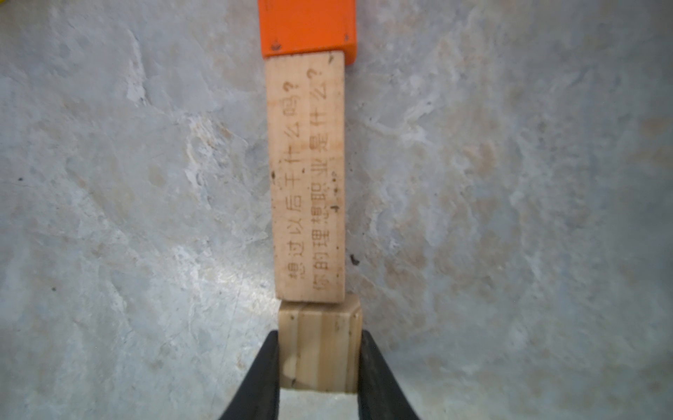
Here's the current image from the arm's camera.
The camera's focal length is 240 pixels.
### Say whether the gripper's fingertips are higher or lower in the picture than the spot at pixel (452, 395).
Higher

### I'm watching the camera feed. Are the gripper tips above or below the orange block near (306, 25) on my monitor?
Below

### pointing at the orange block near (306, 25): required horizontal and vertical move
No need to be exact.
Left: 0 inches; up: 4 inches

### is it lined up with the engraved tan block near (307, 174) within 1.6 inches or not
No

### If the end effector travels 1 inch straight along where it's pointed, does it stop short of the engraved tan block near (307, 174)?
No

